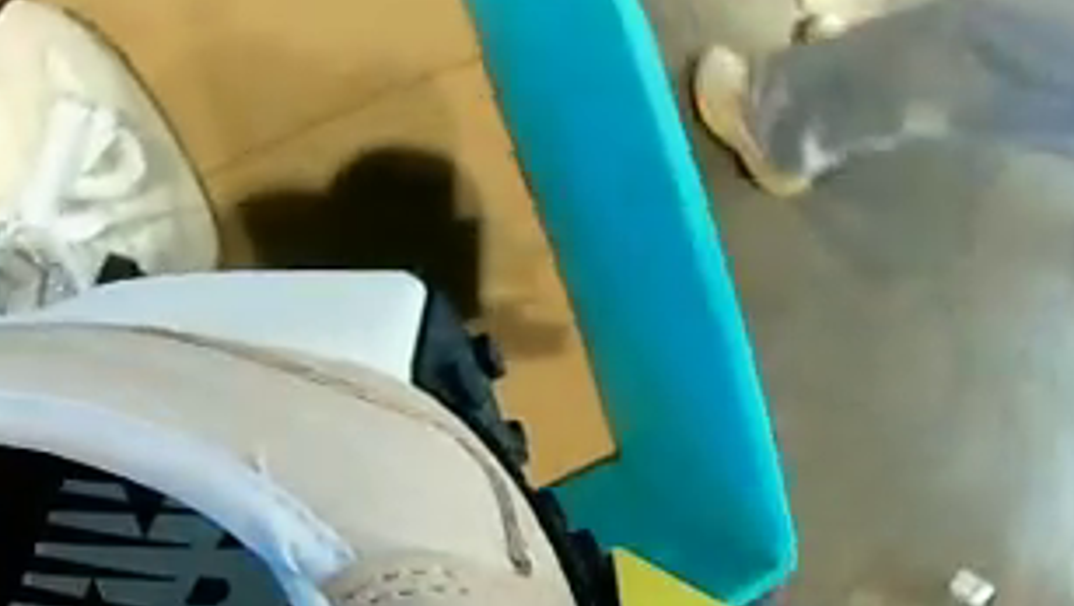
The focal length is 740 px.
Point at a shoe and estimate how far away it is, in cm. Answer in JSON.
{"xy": [725, 71], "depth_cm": 118.6}
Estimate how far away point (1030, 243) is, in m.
1.53
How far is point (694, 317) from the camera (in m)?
0.24
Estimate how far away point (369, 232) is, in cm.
32.1
